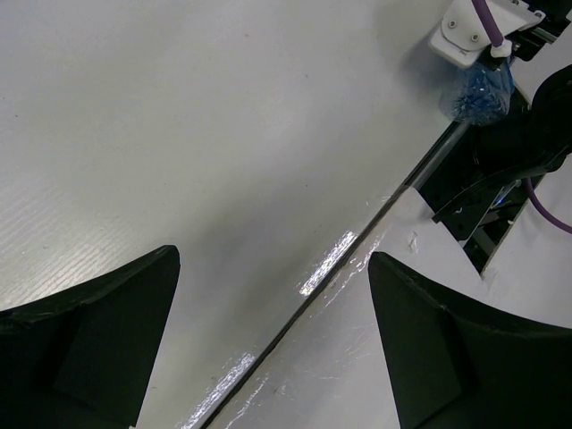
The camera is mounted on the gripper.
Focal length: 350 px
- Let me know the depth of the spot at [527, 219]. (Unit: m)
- approximately 0.402 meters
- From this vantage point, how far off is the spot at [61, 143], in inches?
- approximately 9.3 inches
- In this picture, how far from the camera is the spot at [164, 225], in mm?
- approximately 254 millimeters
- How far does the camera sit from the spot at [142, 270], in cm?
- approximately 11.5 centimeters
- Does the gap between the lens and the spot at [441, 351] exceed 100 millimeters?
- nope
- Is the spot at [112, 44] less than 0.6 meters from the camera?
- yep
